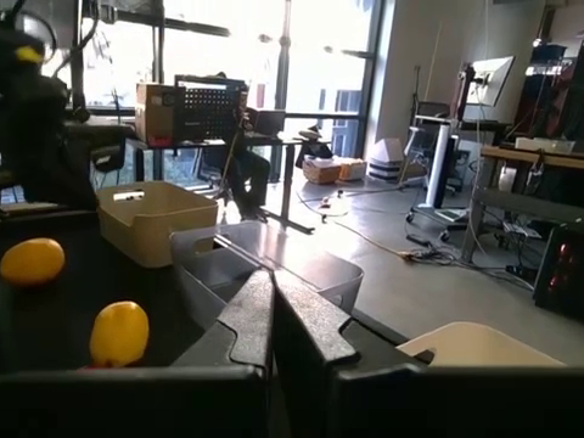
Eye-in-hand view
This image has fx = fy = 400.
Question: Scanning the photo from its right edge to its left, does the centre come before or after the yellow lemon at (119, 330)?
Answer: Before

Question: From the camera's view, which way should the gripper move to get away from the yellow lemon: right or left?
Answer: Right

